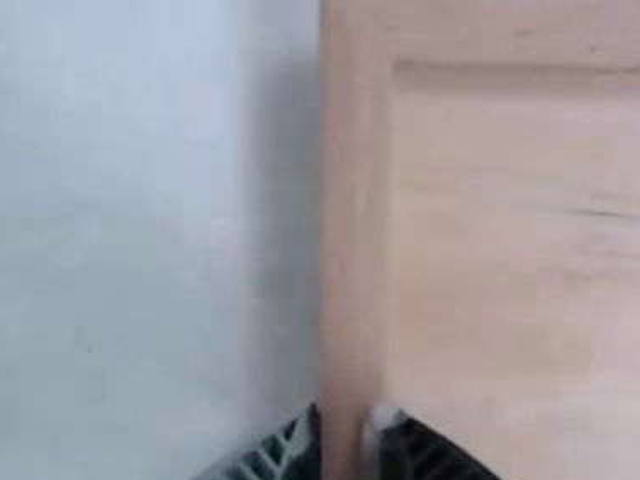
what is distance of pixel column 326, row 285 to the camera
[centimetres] 11.8
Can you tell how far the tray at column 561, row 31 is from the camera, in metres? 0.110
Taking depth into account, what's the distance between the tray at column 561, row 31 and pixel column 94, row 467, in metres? 0.107
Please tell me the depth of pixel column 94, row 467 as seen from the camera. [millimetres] 139
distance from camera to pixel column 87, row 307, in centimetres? 13.4
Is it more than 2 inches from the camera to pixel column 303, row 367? yes
